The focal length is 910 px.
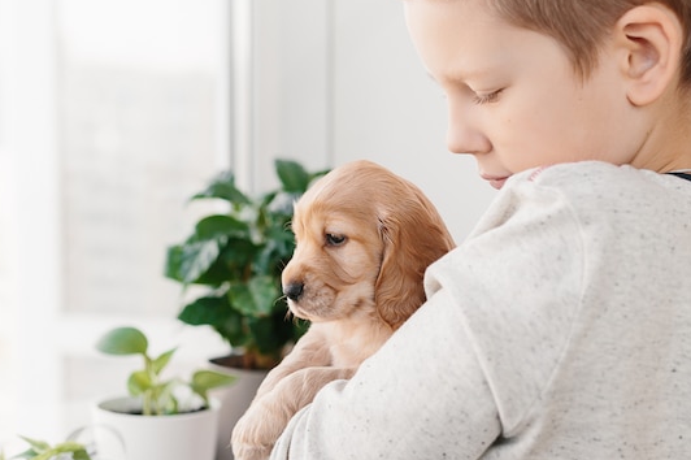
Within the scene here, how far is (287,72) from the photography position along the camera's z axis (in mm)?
1763

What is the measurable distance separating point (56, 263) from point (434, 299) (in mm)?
1775

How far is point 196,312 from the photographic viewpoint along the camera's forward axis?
139cm

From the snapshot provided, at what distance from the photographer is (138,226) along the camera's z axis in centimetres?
215

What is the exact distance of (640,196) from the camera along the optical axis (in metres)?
0.54

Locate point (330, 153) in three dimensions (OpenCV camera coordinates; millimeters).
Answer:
(-28, -142, 1690)

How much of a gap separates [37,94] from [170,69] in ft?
1.11

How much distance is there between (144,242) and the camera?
2159 mm

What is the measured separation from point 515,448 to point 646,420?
0.08 meters

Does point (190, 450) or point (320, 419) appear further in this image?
point (190, 450)

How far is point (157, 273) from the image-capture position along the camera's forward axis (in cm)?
216

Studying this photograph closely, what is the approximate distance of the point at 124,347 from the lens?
48.7 inches

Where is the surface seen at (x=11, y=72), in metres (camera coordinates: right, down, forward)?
(-0.78, -0.37, 2.12)

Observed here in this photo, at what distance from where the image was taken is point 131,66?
2.08 metres

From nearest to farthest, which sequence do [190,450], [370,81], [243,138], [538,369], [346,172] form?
1. [538,369]
2. [346,172]
3. [190,450]
4. [370,81]
5. [243,138]

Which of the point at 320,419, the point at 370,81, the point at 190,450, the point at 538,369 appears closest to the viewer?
the point at 538,369

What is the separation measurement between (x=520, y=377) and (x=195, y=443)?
849 mm

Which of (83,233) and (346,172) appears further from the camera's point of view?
(83,233)

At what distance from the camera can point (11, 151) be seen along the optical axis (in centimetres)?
217

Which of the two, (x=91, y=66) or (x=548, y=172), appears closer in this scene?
(x=548, y=172)

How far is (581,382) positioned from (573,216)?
0.10m

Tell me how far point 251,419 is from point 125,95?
155 centimetres

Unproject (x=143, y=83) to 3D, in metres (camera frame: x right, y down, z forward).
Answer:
(-0.46, -0.34, 2.08)
